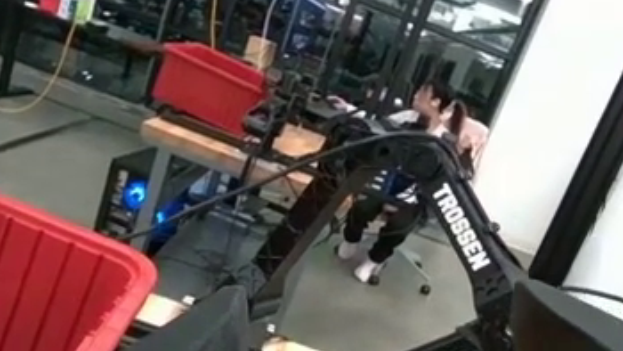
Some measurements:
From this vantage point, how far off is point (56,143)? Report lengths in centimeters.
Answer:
Roughly 391.4 centimeters.
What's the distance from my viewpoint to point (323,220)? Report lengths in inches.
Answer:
Estimated at 27.5 inches.
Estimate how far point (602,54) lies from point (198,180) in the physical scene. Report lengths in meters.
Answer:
approx 3.224 meters
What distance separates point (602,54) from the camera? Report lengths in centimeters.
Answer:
Approximately 434.0 centimeters.
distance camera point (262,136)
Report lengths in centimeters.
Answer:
Point (262,136) sits about 180.7 centimeters away.
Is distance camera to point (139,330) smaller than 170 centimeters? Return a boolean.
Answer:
True
